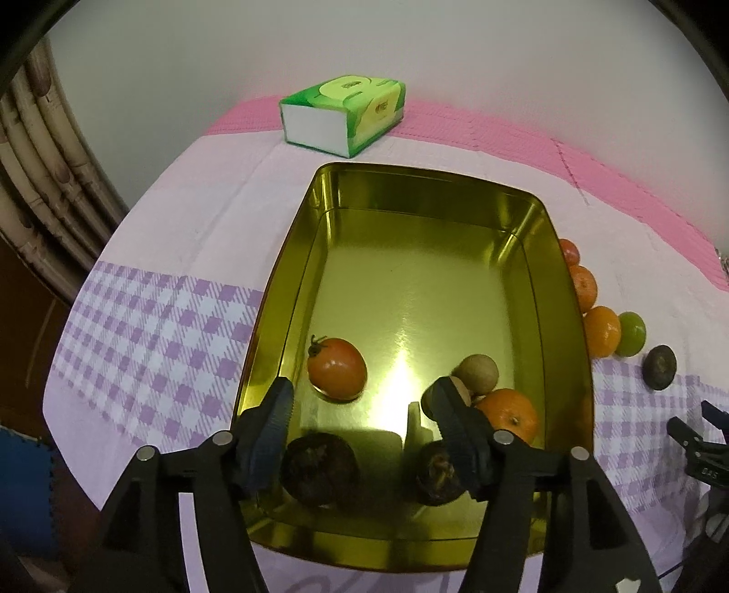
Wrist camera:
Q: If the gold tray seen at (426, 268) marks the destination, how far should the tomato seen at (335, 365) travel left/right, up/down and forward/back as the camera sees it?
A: Right 60mm, up 57mm, forward 58mm.
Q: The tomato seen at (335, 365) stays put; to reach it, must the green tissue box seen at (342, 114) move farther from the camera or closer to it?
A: Closer.
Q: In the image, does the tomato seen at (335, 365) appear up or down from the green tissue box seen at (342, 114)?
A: Down.
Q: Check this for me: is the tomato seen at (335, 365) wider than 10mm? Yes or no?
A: Yes.
